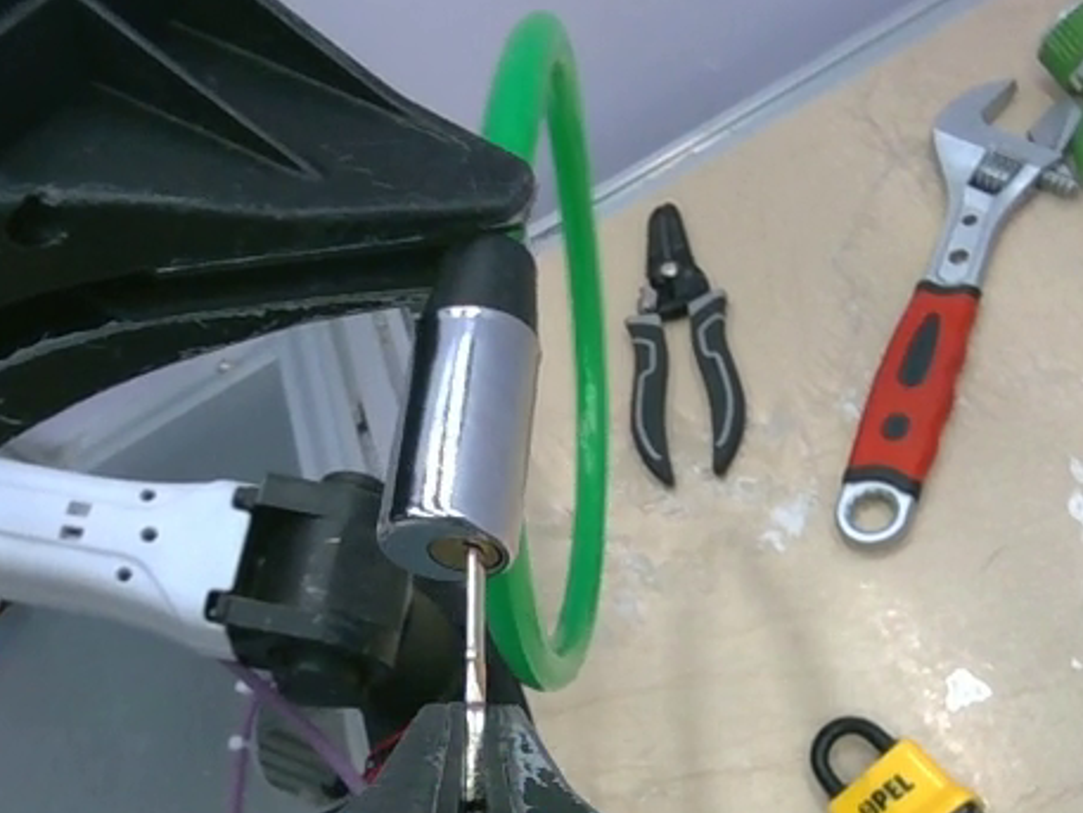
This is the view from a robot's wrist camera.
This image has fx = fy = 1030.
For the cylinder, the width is 2.0 cm.
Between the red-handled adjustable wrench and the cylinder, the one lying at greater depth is the red-handled adjustable wrench.
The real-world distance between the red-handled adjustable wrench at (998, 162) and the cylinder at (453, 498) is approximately 45.6 cm.
